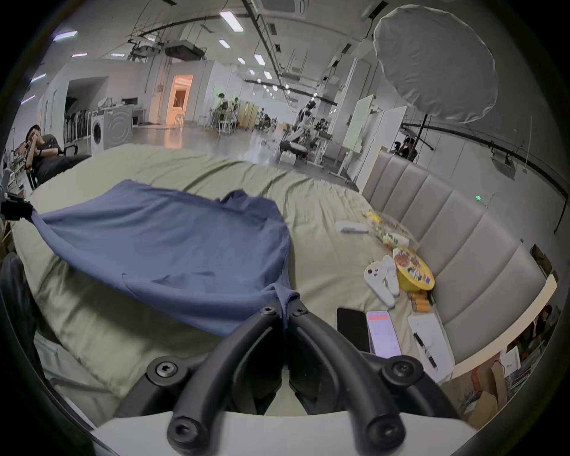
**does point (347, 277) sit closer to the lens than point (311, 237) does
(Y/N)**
Y

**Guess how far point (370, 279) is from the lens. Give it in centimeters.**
41 cm

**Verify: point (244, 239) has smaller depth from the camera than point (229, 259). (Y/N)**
N

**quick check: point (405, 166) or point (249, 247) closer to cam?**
point (249, 247)

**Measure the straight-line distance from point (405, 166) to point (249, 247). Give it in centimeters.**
82 cm

